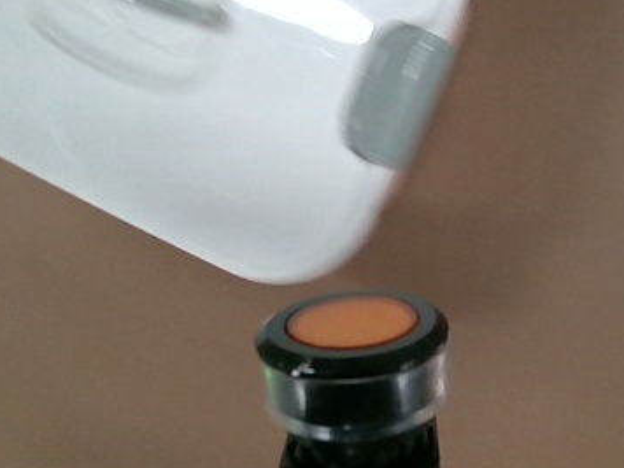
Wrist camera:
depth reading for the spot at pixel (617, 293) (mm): 433
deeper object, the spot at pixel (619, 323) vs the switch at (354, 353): spot at pixel (619, 323)
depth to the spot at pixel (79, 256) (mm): 591
